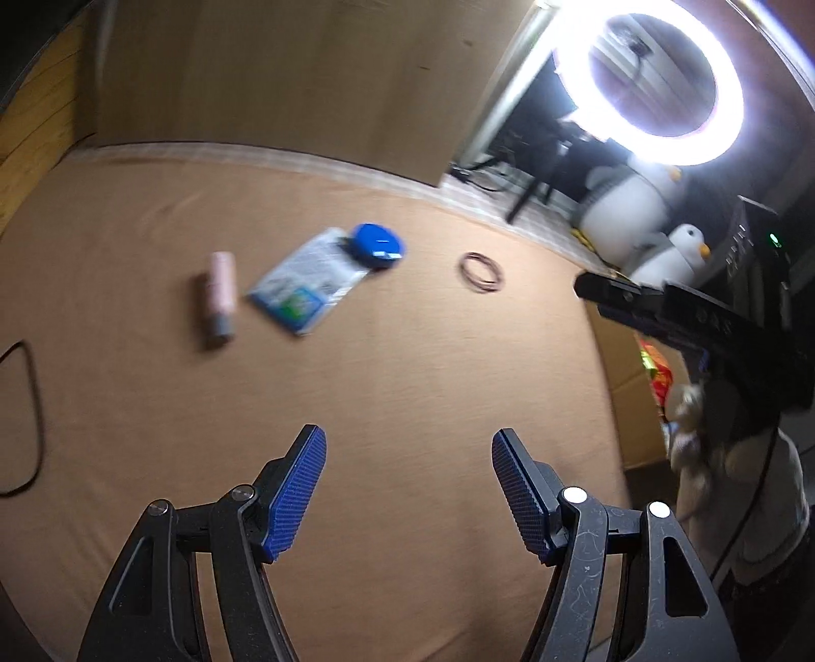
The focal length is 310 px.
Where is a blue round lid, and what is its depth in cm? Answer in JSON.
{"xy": [375, 244], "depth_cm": 26.5}
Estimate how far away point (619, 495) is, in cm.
25.9
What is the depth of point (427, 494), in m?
0.197
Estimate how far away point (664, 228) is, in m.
0.398
